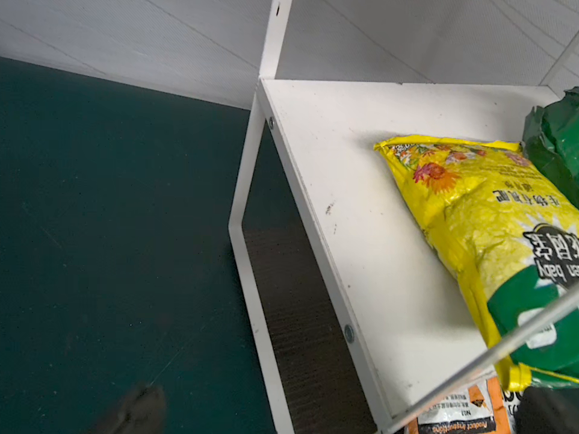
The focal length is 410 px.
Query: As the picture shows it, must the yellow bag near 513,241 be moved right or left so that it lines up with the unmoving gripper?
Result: left
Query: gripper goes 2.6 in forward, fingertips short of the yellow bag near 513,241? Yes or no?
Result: yes
